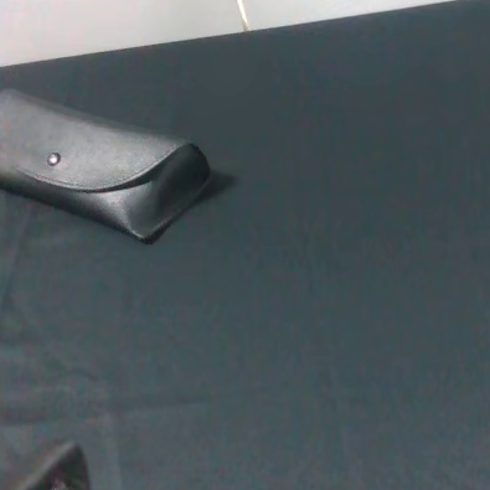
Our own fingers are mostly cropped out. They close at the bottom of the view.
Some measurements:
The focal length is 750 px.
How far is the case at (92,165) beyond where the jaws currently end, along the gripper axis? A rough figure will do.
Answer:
38 cm
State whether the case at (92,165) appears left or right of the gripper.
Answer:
Left
